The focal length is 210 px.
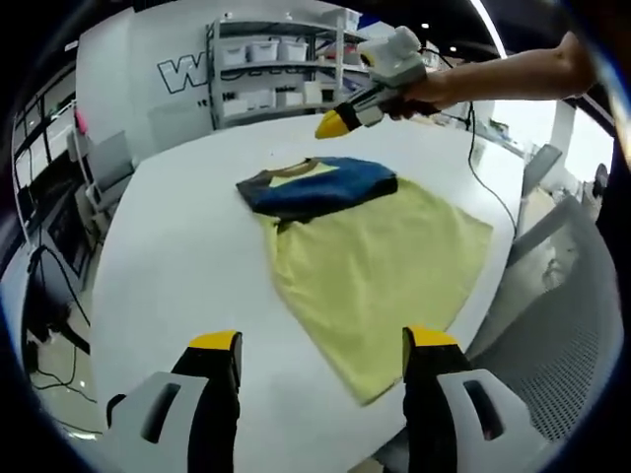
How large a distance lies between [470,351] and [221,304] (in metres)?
0.28

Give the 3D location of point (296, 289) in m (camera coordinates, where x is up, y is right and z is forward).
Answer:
(-0.057, -0.025, 0.219)

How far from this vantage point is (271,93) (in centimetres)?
194.7

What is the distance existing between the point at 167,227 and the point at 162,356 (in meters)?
0.24

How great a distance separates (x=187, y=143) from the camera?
807 mm

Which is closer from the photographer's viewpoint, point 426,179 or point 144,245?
point 144,245

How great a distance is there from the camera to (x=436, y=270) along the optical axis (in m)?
0.24

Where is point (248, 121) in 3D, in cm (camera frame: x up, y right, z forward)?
(142.0, -87.1, 221.3)

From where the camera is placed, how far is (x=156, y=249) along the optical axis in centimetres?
26.3

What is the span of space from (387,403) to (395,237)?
8.44 inches

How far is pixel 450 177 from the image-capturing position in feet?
1.53

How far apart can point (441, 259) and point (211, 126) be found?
9.075ft

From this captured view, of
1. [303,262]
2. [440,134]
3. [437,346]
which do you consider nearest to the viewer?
[437,346]

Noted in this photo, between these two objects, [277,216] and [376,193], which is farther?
[376,193]

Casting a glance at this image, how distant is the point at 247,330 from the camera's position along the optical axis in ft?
0.60

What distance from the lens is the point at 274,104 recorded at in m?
2.02

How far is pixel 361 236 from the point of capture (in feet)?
0.93

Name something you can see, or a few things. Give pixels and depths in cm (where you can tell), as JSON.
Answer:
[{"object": "shelves", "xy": [271, 69]}, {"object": "yellow shirt", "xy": [375, 266], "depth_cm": 24.4}, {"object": "white round table", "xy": [168, 246], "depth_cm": 26.9}]
